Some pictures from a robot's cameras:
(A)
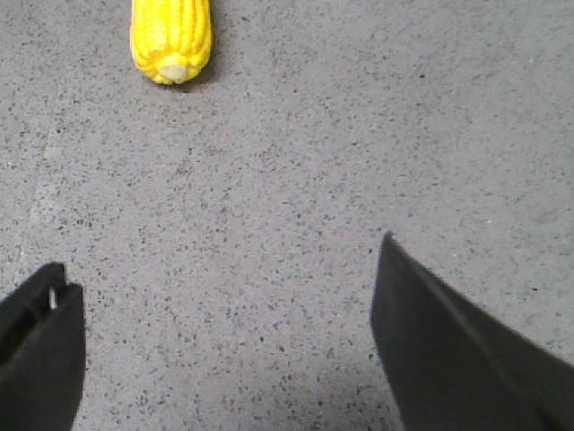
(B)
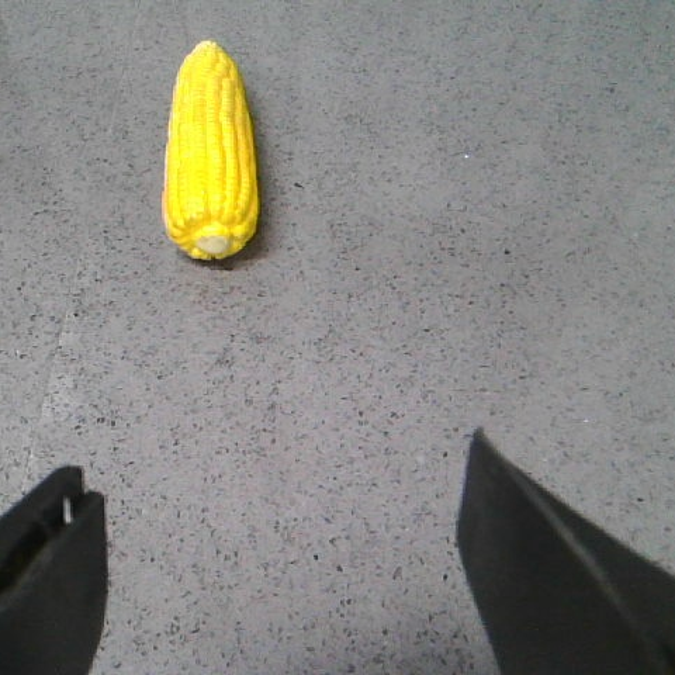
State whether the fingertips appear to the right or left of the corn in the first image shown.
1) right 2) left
1)
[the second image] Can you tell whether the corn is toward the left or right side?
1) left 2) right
1)
